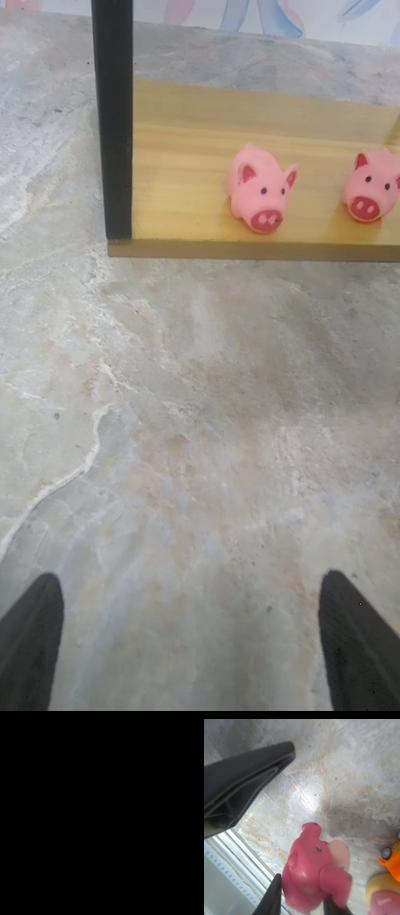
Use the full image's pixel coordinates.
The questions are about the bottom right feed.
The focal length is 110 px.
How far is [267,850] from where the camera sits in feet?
0.53

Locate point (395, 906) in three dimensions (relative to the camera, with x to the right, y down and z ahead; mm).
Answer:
(74, 67, 87)

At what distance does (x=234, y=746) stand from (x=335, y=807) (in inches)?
4.53

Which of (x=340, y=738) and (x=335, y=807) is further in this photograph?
(x=335, y=807)

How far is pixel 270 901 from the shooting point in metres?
0.07

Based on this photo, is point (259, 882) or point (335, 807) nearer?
point (335, 807)

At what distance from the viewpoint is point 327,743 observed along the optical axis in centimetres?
8.4

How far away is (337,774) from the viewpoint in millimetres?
90

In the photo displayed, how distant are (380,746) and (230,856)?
10.00 inches

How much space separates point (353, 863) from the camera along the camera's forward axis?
0.389 ft

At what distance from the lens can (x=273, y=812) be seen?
129 millimetres

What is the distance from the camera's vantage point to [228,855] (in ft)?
0.67

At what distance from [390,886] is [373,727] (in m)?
0.12

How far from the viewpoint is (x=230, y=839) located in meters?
0.18

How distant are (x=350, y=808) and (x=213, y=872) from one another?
33.0 centimetres

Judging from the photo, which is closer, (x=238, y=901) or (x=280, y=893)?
(x=280, y=893)

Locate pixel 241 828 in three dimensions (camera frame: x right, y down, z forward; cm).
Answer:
(-8.8, 1.5, 16.0)

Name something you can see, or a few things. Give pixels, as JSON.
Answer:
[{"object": "pink cartoon figurine", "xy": [311, 868]}]
